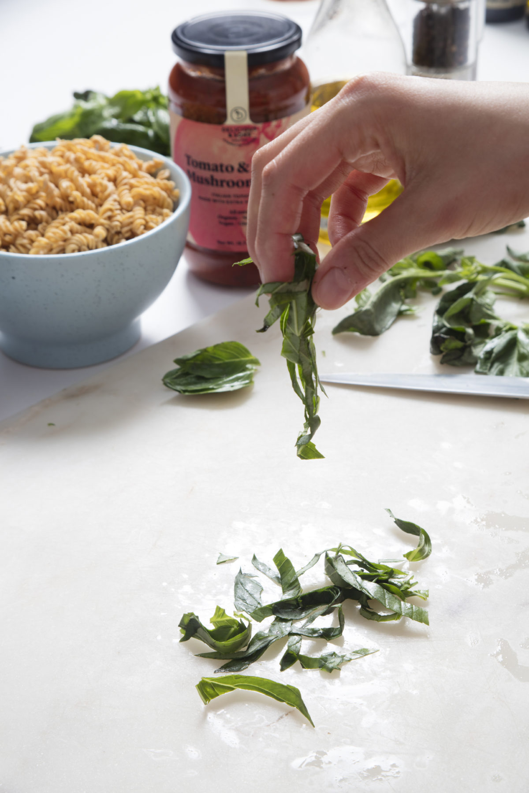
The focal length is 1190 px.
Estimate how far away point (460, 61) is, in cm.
73.2
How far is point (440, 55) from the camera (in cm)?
73.0
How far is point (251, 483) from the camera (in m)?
0.538
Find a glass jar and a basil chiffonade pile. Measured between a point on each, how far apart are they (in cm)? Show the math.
Glass jar: pixel (231, 124), depth: about 62.2 cm
Basil chiffonade pile: pixel (303, 614), depth: about 48.1 cm
Offset in the image plane: about 23.4 cm
Depth offset = 62.2 - 48.1 = 14.1 cm
Total distance = sqrt(offset in the image plane^2 + depth offset^2) = sqrt(23.4^2 + 14.1^2) = 27.3 cm
